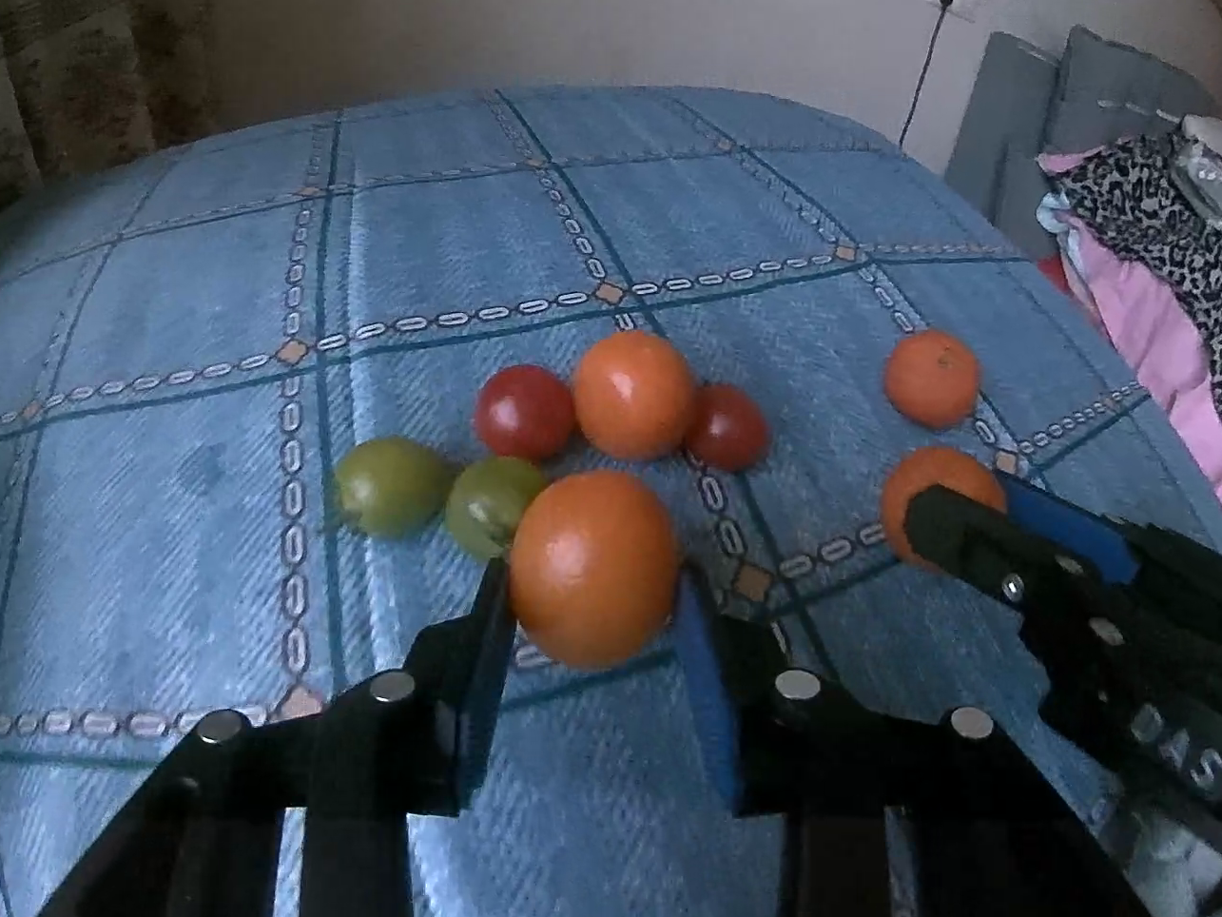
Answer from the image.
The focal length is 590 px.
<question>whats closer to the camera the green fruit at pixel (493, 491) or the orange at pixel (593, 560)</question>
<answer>The orange sits closer.</answer>
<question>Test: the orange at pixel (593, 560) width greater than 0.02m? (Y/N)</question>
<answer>Y</answer>
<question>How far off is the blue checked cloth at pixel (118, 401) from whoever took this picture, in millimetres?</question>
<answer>170mm or so.</answer>
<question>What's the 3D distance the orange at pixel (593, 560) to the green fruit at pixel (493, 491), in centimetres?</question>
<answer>Somewhere around 4.5cm.</answer>
